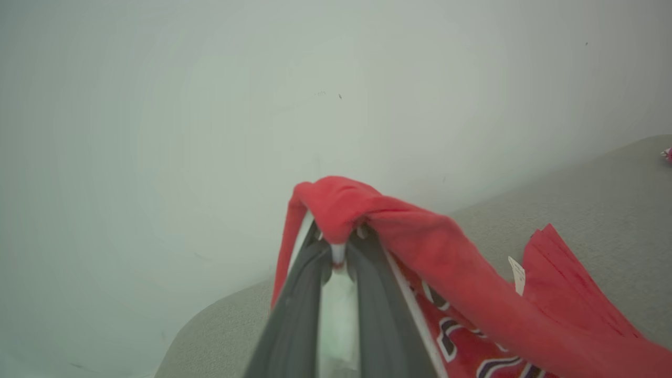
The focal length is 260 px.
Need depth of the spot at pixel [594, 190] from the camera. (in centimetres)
39.7 cm

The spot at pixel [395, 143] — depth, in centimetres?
54.7 cm

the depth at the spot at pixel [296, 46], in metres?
0.460 m

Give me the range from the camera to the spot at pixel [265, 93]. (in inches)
18.8 in

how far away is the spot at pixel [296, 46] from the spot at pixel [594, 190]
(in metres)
0.561 m

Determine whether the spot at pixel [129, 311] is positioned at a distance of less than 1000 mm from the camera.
Yes

